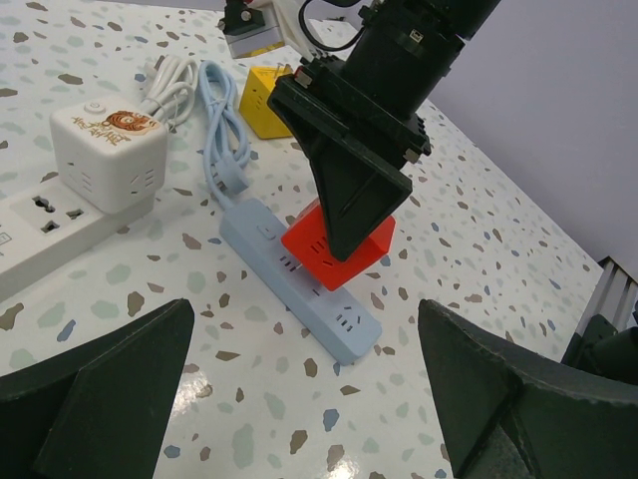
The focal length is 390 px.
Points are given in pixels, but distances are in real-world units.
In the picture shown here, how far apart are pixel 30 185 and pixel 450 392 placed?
34.8 cm

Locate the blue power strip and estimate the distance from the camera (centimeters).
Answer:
(334,319), 32.7 centimeters

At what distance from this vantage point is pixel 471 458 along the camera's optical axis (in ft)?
0.317

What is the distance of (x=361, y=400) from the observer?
12.74 inches

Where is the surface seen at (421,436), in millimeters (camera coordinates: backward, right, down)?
(-327, 81, 164)

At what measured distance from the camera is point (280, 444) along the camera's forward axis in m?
0.276

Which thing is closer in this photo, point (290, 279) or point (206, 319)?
point (206, 319)

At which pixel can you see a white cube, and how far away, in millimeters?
[105,150], 246 millimeters

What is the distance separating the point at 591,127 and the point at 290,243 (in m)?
0.619

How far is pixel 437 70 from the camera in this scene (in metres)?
0.228

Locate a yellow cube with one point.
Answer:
[264,105]

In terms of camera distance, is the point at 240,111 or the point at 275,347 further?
the point at 240,111

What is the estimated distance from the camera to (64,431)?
0.074 m

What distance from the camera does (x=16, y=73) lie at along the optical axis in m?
0.369

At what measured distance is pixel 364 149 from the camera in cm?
23.2

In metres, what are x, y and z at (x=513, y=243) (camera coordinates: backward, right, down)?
(-0.586, 0.286, 0.002)

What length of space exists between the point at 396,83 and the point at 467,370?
0.595 feet

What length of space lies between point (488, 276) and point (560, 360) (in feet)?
0.422

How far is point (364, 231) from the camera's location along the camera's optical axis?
0.854 ft

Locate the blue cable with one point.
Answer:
(224, 140)

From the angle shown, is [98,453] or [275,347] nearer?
[98,453]
